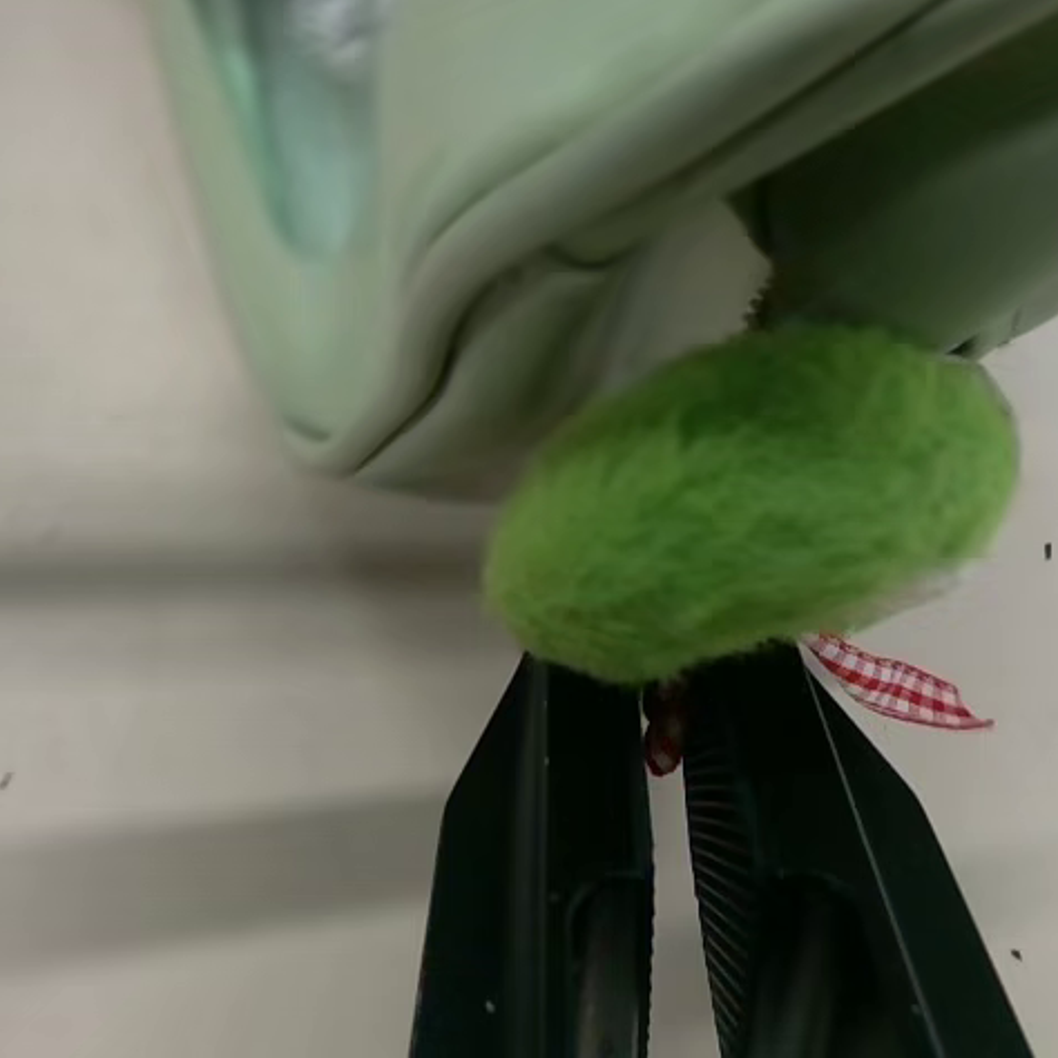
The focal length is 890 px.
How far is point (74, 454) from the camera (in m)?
0.120
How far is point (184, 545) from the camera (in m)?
0.124
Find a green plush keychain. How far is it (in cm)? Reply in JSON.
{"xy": [780, 487], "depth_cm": 5.6}
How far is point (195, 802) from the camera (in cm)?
11.9
